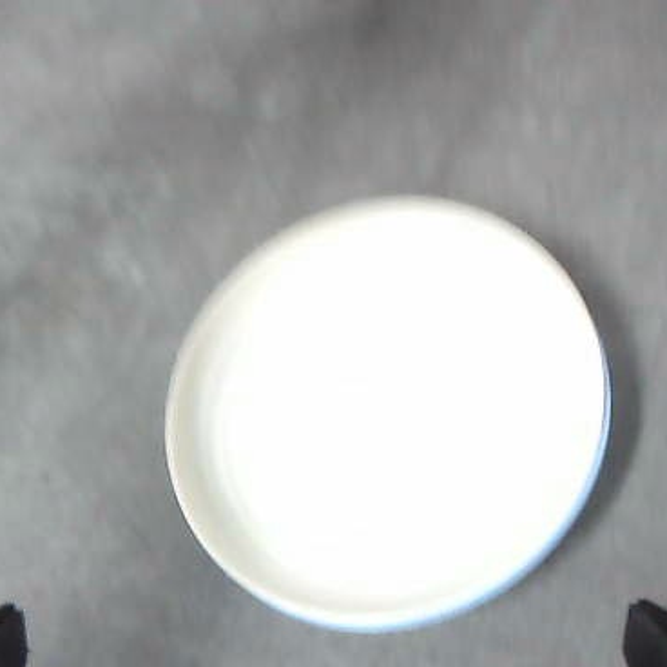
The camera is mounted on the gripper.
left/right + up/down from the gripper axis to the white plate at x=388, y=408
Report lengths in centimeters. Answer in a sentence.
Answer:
The gripper should go 3cm right and 6cm down.
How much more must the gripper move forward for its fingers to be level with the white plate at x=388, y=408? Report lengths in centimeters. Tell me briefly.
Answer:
Roughly 27cm.
